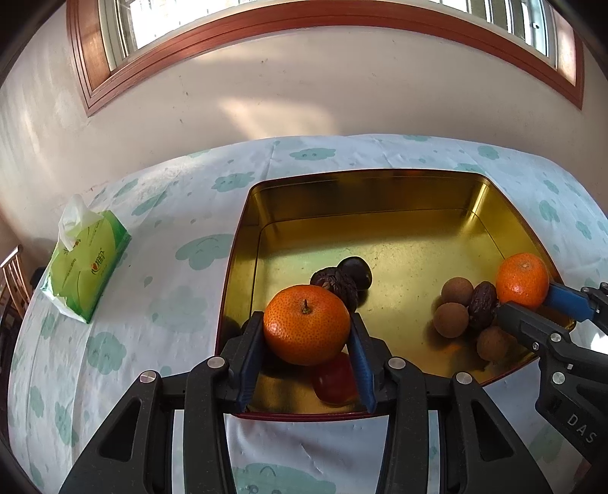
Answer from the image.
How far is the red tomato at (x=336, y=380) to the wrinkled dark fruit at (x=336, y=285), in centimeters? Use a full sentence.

Between the red tomato at (x=336, y=380) and the wrinkled dark fruit at (x=336, y=285), the distance is 5.6 centimeters.

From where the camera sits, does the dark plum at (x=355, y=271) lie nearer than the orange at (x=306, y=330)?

nope

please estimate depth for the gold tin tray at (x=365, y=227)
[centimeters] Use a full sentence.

In camera coordinates, the gold tin tray at (x=365, y=227) has a depth of 21.2 centimeters.

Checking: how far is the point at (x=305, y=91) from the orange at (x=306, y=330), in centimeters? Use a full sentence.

A straight line from the point at (x=305, y=91) to the orange at (x=306, y=330) would be 48.9 centimeters long.

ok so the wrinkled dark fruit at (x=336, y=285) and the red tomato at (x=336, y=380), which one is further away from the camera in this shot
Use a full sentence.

Seen from the camera, of the wrinkled dark fruit at (x=336, y=285) and the red tomato at (x=336, y=380) the further one is the wrinkled dark fruit.

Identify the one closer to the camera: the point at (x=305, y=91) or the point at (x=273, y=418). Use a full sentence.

Between the point at (x=305, y=91) and the point at (x=273, y=418), the one closer to the camera is the point at (x=273, y=418).

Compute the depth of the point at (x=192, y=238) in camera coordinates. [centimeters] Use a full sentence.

The point at (x=192, y=238) appears at a camera distance of 23.4 centimeters.

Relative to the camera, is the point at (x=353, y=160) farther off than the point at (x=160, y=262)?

yep

